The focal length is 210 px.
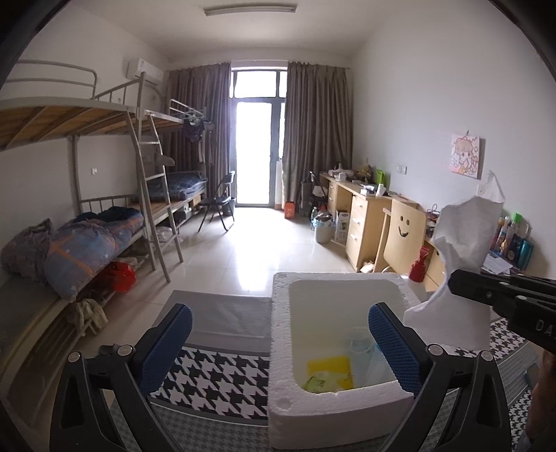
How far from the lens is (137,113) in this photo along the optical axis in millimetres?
1211

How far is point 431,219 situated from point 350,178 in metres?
1.683

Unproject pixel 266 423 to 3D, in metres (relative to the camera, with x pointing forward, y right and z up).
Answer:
(0.206, -0.017, -0.236)

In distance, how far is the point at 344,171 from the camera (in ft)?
9.106

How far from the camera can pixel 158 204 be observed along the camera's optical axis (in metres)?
2.273

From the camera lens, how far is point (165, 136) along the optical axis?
308.5 cm

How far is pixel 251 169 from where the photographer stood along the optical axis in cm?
360.3

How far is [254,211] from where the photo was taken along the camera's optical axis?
3.630 metres

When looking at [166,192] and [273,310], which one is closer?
[273,310]

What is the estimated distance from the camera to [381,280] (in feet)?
0.819

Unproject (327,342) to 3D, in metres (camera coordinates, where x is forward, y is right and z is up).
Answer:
(0.271, 0.067, -0.140)

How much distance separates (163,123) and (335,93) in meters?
2.757

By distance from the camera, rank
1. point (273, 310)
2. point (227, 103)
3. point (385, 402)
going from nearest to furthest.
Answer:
point (385, 402)
point (273, 310)
point (227, 103)

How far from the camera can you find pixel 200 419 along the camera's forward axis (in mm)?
199

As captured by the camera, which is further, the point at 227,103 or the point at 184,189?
the point at 227,103

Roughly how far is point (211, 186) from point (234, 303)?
10.845ft

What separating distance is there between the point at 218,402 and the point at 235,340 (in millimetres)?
125
